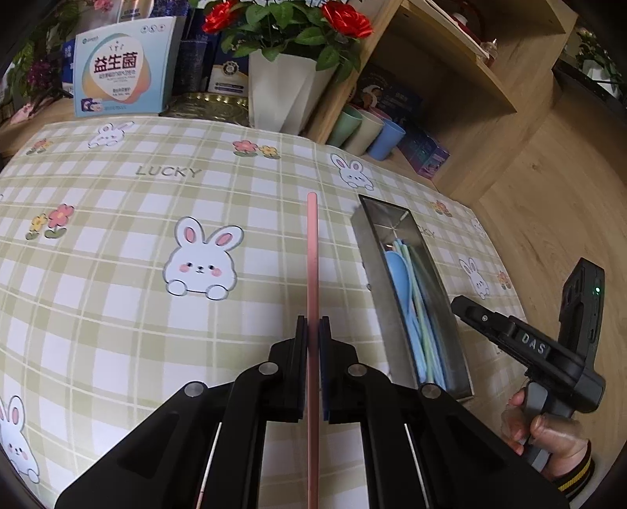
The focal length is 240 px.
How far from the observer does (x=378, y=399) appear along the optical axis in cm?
6.4

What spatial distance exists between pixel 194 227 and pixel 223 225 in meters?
0.033

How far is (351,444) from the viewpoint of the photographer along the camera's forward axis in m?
0.164

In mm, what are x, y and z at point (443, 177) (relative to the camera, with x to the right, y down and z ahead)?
(398, -249, 619)

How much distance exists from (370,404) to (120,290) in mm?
217

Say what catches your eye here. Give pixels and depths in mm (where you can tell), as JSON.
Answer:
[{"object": "blue spoon", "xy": [400, 270], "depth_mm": 260}, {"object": "steel tray", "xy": [366, 250], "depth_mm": 289}, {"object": "blue box", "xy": [122, 66]}, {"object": "long pink chopstick", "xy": [312, 258]}]

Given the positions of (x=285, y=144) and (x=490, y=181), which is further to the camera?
(x=490, y=181)

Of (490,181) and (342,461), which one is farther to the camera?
(490,181)

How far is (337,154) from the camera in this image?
44.3 centimetres

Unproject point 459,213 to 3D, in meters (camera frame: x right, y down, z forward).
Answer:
(0.402, -0.128, 0.561)

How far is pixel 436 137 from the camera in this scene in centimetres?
63.6

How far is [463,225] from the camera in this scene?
20.69 inches

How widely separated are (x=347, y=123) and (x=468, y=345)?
0.460 meters

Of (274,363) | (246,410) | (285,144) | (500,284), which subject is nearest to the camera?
(246,410)

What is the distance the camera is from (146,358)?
147 mm

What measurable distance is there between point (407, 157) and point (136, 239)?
76.0 centimetres

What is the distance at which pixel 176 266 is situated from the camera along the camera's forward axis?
0.662 ft

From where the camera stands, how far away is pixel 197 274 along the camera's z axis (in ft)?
0.680
